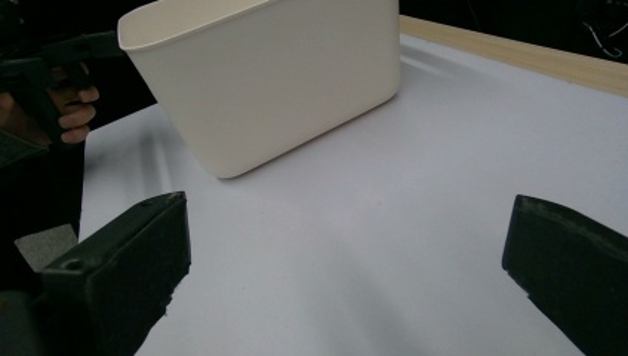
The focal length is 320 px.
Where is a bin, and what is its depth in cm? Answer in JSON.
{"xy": [282, 73], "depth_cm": 28.0}
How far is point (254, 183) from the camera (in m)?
0.323
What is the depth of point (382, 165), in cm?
29.7
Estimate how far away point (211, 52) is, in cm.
24.5
